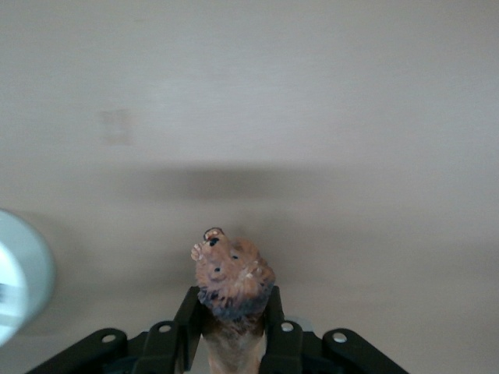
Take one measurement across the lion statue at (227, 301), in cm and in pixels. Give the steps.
Physical span ≈ 2.8 cm
Edges: (202, 305), (269, 296)
Span in pixels = √((269 − 202)² + (305 − 296)²) = 68 px
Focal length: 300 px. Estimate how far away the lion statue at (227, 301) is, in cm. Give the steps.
Depth = focal length × physical span / span in pixels = 300 × 2.8 / 68 = 12.4 cm
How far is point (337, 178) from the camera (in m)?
0.266
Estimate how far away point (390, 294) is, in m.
0.290
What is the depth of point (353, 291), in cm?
28.7
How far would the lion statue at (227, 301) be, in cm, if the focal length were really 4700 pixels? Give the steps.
Depth = focal length × physical span / span in pixels = 4700 × 2.8 / 68 = 193.5 cm
